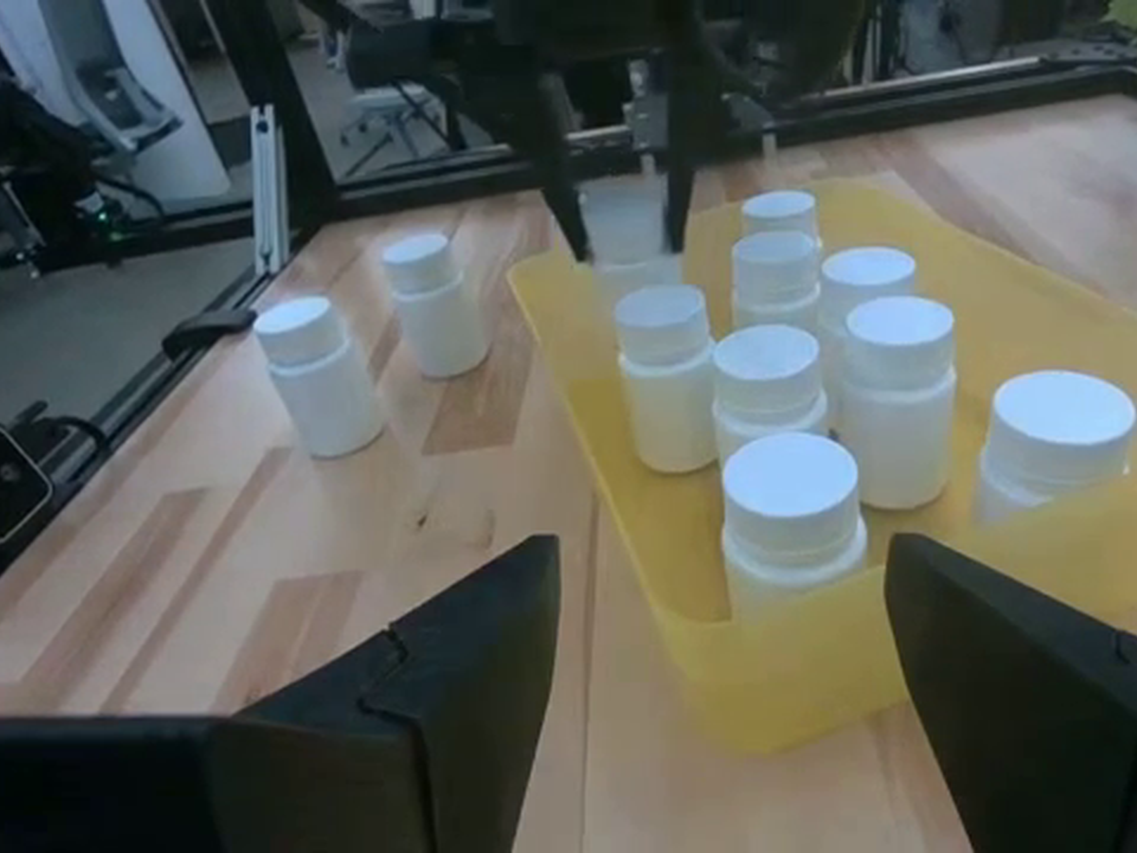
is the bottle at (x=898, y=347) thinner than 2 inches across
Yes
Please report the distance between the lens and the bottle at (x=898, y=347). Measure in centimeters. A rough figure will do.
The bottle at (x=898, y=347) sits about 25 centimeters away.
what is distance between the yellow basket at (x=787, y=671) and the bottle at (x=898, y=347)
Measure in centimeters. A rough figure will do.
It comes to 11 centimeters.
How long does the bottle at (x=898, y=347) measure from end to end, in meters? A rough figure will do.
I make the bottle at (x=898, y=347) about 0.08 meters.
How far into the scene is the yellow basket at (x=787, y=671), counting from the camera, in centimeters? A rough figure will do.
19 centimeters or so.
